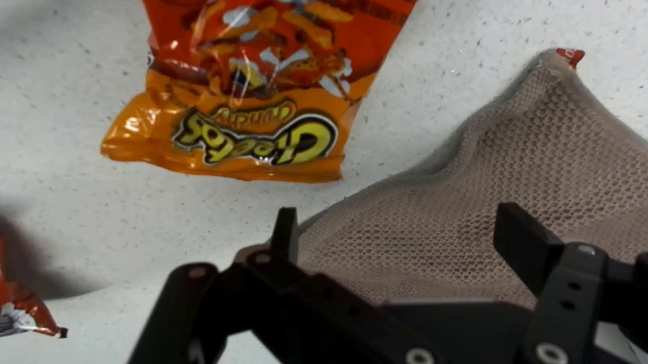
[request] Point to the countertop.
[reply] column 126, row 223
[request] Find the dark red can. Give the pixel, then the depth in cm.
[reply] not in the image
